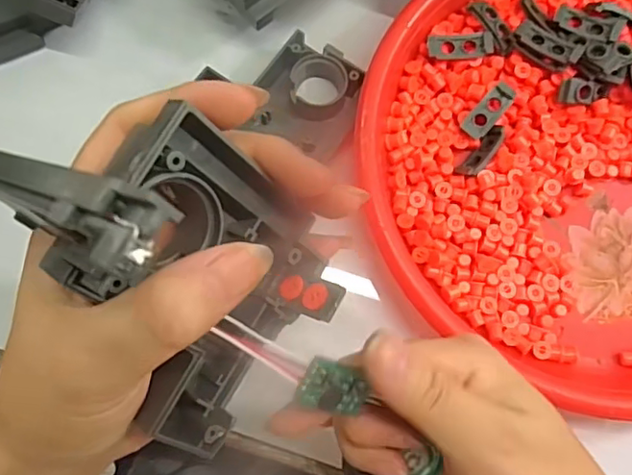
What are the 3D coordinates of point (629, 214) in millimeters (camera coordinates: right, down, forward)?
(170, -12, 314)

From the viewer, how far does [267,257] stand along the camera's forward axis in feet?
0.49

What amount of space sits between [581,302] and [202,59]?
24.9cm

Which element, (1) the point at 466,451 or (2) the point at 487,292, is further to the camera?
(2) the point at 487,292

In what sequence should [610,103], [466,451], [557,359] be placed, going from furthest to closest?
[610,103]
[557,359]
[466,451]

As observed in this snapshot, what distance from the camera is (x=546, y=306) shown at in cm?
29.6

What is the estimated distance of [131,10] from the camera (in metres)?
0.34

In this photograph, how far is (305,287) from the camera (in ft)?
0.65

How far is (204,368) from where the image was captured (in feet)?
0.65

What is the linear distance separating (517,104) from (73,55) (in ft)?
0.83

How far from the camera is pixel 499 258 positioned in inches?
11.87

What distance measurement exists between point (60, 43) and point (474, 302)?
27.3cm

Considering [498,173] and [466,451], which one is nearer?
[466,451]

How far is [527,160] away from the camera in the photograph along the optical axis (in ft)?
1.02

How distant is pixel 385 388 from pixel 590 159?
0.20 meters

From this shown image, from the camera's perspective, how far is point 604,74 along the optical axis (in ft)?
0.99

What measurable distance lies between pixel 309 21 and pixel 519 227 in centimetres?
16.7

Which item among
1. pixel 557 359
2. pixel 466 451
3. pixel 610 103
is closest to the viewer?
pixel 466 451

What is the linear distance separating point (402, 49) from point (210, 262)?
21.0cm

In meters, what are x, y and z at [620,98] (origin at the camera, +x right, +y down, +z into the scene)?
(0.167, -0.076, 0.317)

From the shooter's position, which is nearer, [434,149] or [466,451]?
[466,451]

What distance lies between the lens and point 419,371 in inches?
7.36

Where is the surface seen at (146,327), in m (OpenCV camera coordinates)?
(-0.041, 0.022, 0.140)
